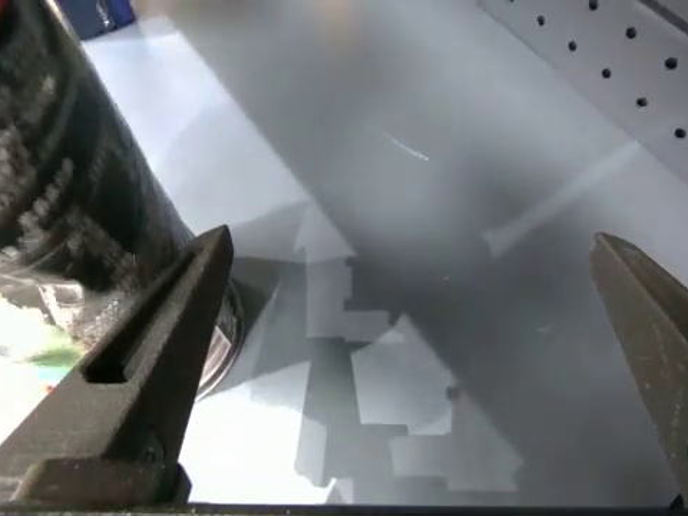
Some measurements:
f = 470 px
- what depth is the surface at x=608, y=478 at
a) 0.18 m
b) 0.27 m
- a) 0.18 m
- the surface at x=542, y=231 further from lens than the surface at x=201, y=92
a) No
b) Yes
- a) No
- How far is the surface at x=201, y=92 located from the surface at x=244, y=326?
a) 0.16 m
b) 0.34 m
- a) 0.16 m
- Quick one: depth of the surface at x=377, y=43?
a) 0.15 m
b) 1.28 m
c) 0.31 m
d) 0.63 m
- c) 0.31 m
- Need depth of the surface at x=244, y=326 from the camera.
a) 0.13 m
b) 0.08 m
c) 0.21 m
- c) 0.21 m
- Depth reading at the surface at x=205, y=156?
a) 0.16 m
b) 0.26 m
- b) 0.26 m
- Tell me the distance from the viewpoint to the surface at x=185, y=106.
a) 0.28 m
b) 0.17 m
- a) 0.28 m
